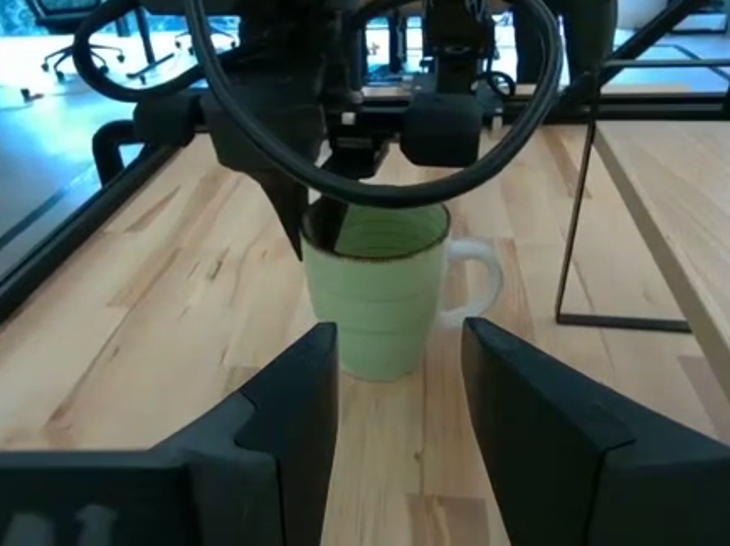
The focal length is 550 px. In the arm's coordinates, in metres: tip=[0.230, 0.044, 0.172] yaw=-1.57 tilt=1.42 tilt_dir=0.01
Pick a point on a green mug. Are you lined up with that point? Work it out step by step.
Green mug: at (377, 261)
Spot straight below the gripper: below the image
Error right in the image: about 0.002 m
Error up in the image: about 0.157 m
Image right, in the arm's axes = (cos(yaw), sin(yaw)) = (cos(-1.57), sin(-1.57)) = (0.001, -1.000)
Image up, in the arm's axes = (-sin(yaw), cos(yaw)) = (1.000, 0.001)
Move = error right * image right + error up * image up = 0.002 * (0.001, -1.000) + 0.157 * (1.000, 0.001) = (0.157, -0.002) m
Goal = tip + move = (0.230, 0.044) + (0.157, -0.002) = (0.387, 0.042) m
Length of the move = sqrt(0.157^2 + (-0.002)^2) = 0.157 m
Lined up (within 0.02 m)? 0.157 >= 0.02, so no
